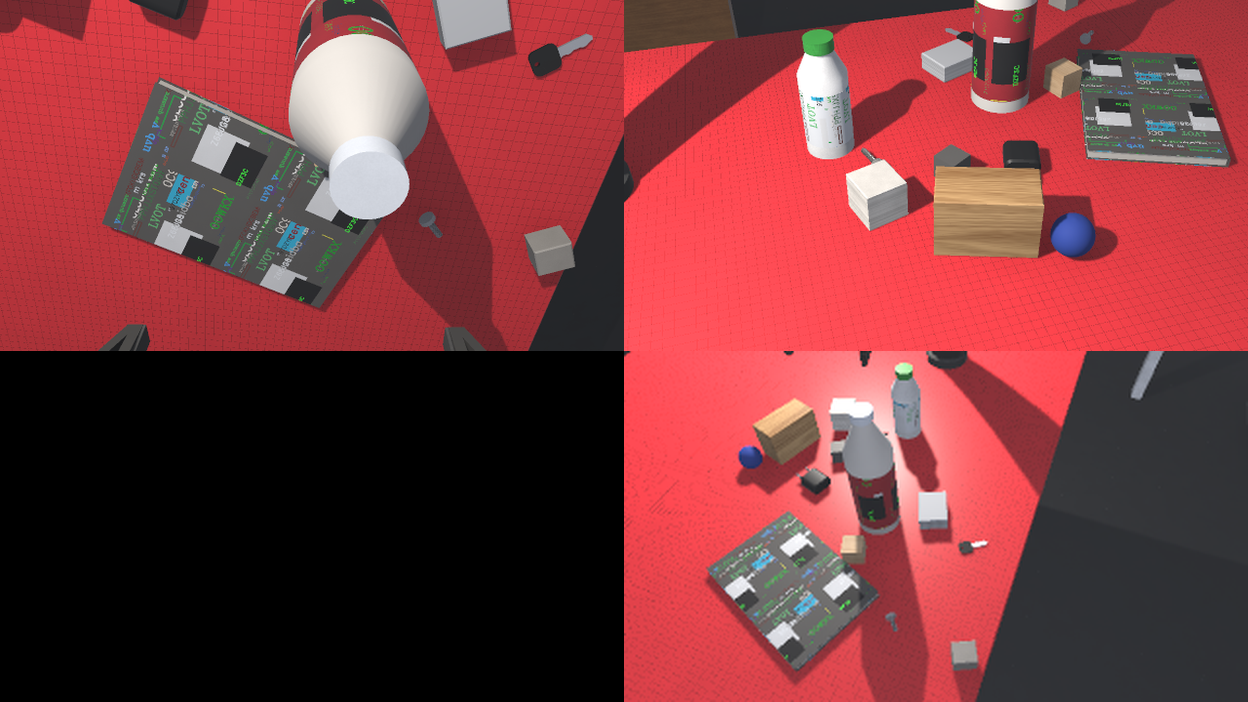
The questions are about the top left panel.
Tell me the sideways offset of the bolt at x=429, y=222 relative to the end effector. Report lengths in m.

right: 0.097m

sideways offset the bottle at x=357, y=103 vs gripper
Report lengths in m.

right: 0.021m

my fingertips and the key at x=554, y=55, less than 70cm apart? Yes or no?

yes

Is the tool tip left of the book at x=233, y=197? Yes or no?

no

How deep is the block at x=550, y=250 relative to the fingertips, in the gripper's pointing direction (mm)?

roughly 260mm

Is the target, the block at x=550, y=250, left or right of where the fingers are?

right

